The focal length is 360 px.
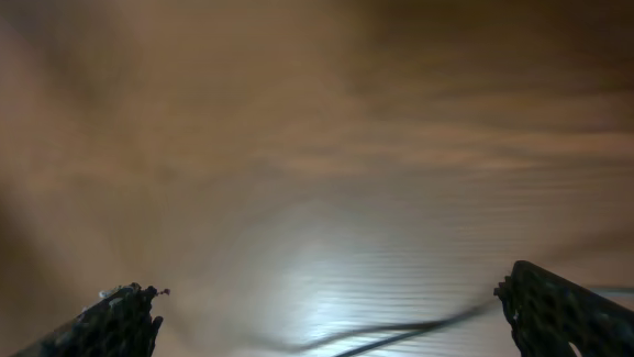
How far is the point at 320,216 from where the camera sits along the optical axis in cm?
27.4

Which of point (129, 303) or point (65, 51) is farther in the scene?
point (65, 51)

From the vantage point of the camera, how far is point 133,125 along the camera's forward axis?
30.1 centimetres

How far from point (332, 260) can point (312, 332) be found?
0.06 m

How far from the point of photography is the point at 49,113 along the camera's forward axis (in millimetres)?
315

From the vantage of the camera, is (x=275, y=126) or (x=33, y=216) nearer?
(x=275, y=126)

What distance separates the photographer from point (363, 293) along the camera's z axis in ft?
0.88

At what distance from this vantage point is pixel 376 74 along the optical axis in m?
0.26

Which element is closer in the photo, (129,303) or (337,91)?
(129,303)

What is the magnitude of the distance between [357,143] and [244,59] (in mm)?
112

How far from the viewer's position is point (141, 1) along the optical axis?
296 millimetres

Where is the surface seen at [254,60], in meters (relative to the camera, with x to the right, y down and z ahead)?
(-0.049, -0.093, 0.280)

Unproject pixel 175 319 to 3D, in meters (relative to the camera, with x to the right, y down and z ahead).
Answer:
(-0.119, 0.118, 0.298)

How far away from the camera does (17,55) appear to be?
0.32m

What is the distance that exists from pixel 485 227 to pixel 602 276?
0.08 metres

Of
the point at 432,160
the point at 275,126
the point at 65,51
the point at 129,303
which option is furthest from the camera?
the point at 65,51

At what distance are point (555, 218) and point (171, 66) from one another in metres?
0.31

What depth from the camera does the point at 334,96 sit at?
27.0 centimetres

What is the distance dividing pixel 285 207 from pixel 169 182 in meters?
0.10

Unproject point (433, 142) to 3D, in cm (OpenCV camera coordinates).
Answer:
(8.4, -2.6, 25.8)

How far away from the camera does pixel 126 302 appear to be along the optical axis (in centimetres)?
8.7

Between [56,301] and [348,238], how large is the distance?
0.895 ft

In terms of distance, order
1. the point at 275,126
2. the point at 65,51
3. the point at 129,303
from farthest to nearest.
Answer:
the point at 65,51 > the point at 275,126 > the point at 129,303
